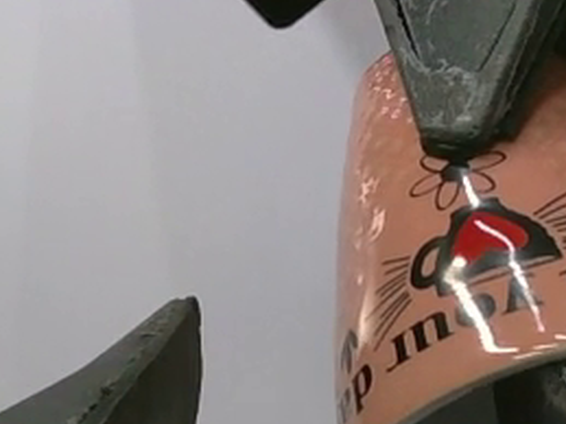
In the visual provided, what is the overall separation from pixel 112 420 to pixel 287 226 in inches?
23.33

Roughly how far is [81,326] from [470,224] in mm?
554

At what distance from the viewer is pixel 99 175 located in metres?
0.69

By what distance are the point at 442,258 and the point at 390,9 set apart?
54mm

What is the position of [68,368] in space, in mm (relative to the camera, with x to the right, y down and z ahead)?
(-154, 114, 635)

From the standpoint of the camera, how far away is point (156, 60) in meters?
0.72

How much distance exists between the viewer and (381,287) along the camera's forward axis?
13.4 cm

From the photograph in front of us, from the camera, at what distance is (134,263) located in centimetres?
66.7

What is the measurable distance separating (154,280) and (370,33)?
0.945ft

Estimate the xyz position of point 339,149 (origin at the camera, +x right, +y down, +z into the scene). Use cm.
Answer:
(4.9, -5.2, 71.5)

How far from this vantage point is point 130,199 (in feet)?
2.24

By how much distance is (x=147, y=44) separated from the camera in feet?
2.39

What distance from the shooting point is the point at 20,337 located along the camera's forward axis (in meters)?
0.64

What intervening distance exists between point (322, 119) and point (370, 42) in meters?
0.09

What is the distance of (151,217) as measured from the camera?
680 mm

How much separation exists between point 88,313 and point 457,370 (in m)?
0.56

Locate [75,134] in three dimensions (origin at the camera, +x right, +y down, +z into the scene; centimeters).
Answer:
(-16.4, -6.2, 69.7)

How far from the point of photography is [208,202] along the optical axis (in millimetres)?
688
